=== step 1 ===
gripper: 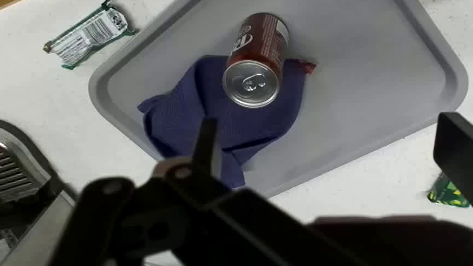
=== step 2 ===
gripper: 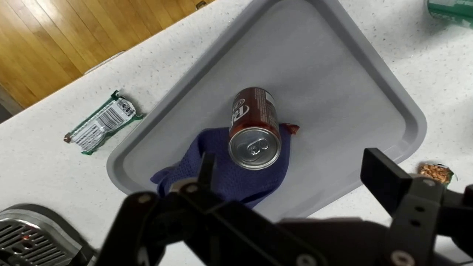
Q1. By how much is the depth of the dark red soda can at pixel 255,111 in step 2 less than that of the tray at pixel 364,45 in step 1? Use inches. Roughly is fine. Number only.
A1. 6

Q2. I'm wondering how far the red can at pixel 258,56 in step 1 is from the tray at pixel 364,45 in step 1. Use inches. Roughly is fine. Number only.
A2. 6

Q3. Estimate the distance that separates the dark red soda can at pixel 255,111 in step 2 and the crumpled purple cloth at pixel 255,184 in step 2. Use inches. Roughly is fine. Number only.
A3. 5

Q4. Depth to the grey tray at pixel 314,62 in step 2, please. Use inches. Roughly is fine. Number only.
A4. 13

